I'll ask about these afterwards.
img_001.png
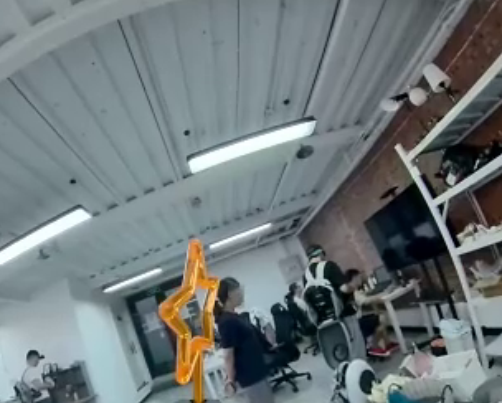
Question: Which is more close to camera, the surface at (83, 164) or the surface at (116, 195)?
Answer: The surface at (83, 164) and the surface at (116, 195) differ in depth, and the closer of them is the surface at (83, 164).

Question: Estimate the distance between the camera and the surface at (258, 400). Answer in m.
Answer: In camera coordinates, the surface at (258, 400) has a depth of 1.40 m.

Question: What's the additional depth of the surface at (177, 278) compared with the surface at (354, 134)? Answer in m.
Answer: The surface at (177, 278) sits deeper in the scene than the surface at (354, 134), by 1.58 m.

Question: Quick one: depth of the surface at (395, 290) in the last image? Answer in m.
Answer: Seen from the camera, the surface at (395, 290) in the last image lies at a depth of 2.89 m.

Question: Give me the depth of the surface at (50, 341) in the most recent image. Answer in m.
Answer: From where the picture was taken, the surface at (50, 341) in the most recent image is about 2.91 m away.

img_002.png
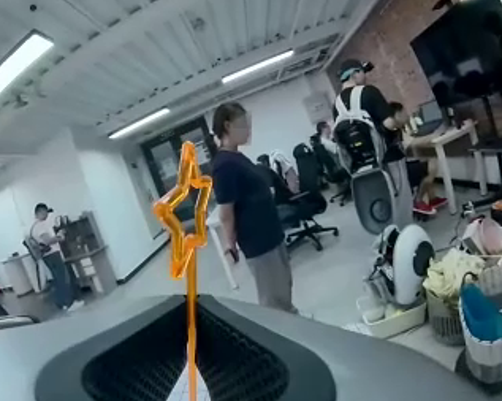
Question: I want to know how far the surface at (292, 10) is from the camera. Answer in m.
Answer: In camera coordinates, the surface at (292, 10) has a depth of 2.76 m.

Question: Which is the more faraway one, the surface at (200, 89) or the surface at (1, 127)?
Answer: Depth comparison of the surface at (200, 89) and the surface at (1, 127): the farther is the surface at (200, 89).

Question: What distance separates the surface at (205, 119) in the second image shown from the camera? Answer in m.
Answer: Measured from the camera, the surface at (205, 119) in the second image shown is 4.55 m away.

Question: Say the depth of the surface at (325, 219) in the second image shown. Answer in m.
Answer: The surface at (325, 219) in the second image shown lies at roughly 3.50 m from the camera.

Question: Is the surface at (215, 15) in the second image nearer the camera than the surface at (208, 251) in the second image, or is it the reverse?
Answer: When the surface at (215, 15) in the second image and the surface at (208, 251) in the second image are compared by distance to the camera, the closer is the surface at (215, 15) in the second image.

